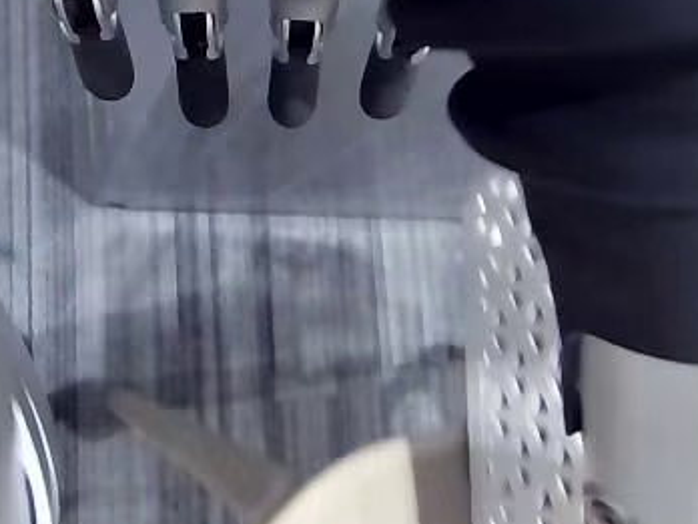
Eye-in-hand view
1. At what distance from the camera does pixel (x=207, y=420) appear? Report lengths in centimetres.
Around 63.4 centimetres
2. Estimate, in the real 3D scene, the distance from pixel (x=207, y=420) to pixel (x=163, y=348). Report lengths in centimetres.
Around 8.7 centimetres
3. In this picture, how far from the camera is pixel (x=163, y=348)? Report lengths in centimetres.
Around 62.2 centimetres
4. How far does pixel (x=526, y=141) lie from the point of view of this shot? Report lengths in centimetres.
Around 6.6 centimetres
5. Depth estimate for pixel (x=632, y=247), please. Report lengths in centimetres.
Around 6.9 centimetres
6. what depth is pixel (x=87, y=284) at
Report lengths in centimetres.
Around 59.5 centimetres
